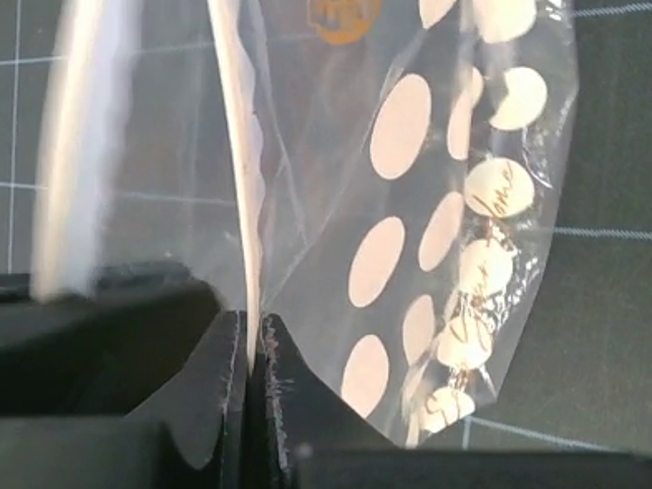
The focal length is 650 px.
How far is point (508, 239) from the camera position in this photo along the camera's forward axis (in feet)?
1.162

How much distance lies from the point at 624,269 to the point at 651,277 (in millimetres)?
12

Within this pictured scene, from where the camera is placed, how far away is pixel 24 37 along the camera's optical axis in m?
0.538

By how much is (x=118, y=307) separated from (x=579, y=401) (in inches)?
11.01

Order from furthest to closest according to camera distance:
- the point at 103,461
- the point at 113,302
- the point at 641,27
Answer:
the point at 641,27, the point at 113,302, the point at 103,461

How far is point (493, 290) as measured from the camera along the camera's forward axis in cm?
35.8

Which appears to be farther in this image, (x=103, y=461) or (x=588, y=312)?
(x=588, y=312)

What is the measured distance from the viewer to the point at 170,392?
0.095 m

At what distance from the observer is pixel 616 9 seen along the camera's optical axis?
12.88 inches

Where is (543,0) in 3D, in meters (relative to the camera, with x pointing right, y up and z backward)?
(0.110, 0.124, -0.342)

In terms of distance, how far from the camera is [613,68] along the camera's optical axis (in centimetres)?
32.9

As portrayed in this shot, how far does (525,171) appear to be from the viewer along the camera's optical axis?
1.144 feet

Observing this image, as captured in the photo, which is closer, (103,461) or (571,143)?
(103,461)

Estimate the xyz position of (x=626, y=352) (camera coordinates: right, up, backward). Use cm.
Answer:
(14.5, -5.3, -33.0)

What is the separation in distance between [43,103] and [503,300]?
1.323 feet

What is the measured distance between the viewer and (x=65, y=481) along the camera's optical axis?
0.104 feet

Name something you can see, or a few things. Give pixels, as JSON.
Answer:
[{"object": "dotted bag", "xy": [443, 188]}, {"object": "white zipper", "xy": [226, 42]}]
